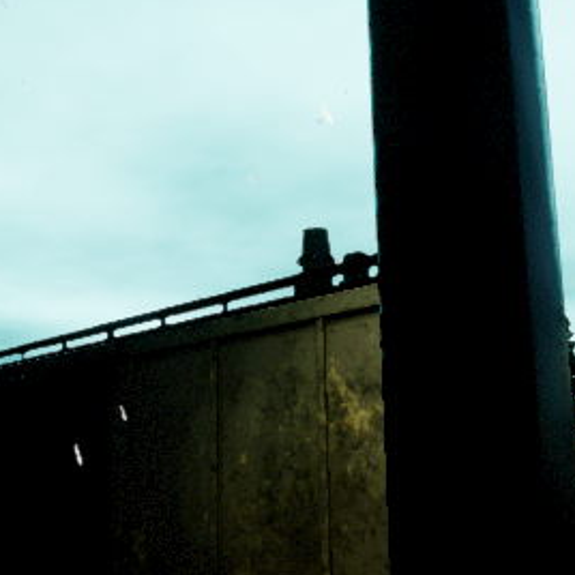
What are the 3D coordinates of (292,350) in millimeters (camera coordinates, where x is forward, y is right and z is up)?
(6861, 23, -683)

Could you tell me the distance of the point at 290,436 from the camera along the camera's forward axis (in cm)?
660

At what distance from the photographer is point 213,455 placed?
7009mm

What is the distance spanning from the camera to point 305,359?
6.75m

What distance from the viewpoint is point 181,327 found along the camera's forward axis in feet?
25.3

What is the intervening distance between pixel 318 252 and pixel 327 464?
57.1 m

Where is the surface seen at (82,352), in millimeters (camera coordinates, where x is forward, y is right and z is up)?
(8417, -2606, -868)

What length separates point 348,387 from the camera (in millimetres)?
6402

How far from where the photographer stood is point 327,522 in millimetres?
6081

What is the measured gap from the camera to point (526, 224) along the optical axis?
833 millimetres

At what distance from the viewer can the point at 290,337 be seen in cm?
692

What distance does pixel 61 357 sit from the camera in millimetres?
8640

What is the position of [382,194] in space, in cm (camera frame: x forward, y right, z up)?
(93, 12, 11)
